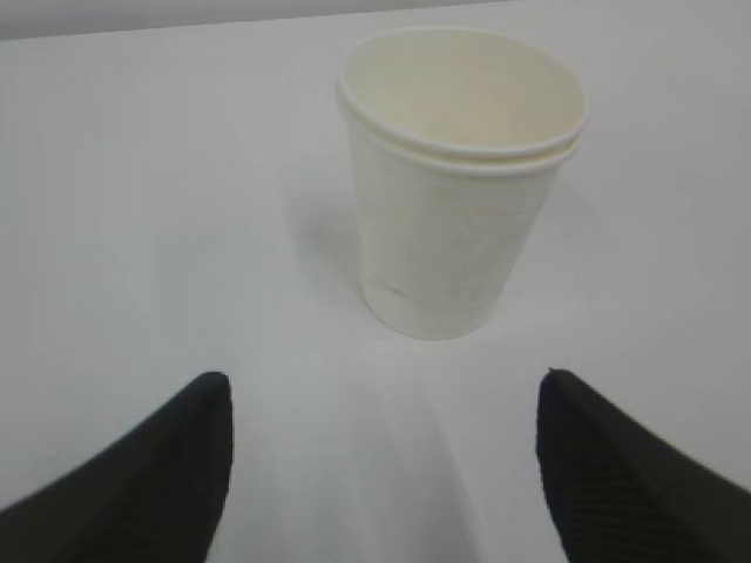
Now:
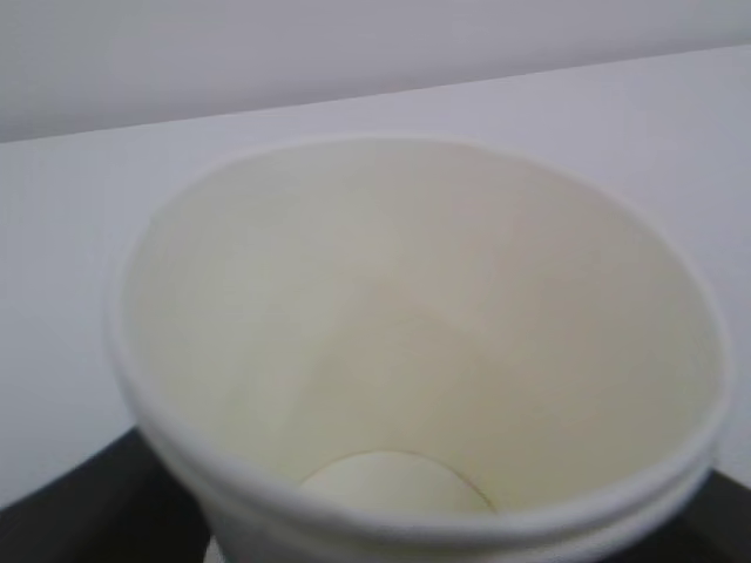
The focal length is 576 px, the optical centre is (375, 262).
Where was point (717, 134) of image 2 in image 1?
[713, 57]
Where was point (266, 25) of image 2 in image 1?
out of view
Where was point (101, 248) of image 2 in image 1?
[239, 108]
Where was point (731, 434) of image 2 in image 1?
[645, 245]
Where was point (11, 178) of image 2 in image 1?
[166, 56]
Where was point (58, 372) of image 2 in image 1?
[226, 178]
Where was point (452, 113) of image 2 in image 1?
[498, 26]
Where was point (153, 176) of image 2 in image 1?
[267, 62]
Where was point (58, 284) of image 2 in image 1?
[215, 129]
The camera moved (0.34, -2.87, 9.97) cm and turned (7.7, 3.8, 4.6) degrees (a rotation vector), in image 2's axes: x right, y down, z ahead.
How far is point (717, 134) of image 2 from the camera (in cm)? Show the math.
Same point in image 1: (713, 57)
Lens distortion: small
Without the rotation = (713, 57) rotated by (-7.7, -3.8, -4.6) degrees = (639, 123)
Disparity in x = 639 - 717 = -78 px
Pixels from centre = 639 - 375 = 264 px
Depth = (focal length · move right - pixels from centre · move ahead) / disparity = (576 · 0.34 - 264 · 9.97) / (-78) = (195.84 - 2632.08) / (-78) = -2436.24 / (-78) = 31.2 cm
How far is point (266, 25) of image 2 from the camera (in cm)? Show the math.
Same point in image 1: out of view, so can't triangulate
Depth ≈ 32.1 cm
